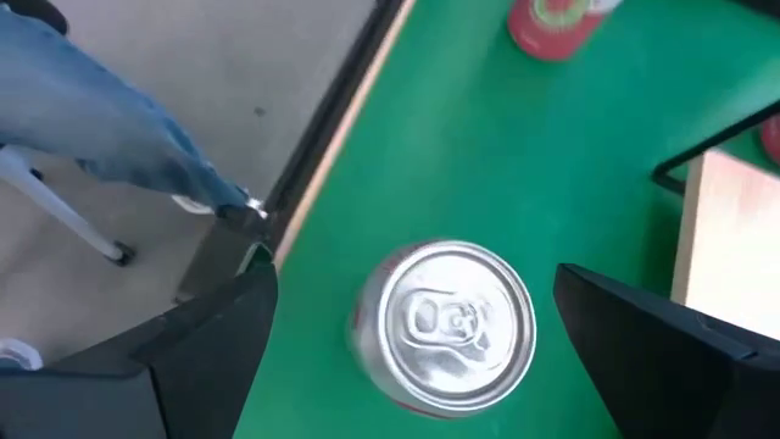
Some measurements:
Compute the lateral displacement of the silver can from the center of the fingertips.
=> right: 7 mm
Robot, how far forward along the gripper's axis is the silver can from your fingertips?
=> 12 mm
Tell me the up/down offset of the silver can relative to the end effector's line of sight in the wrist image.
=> down: 20 mm
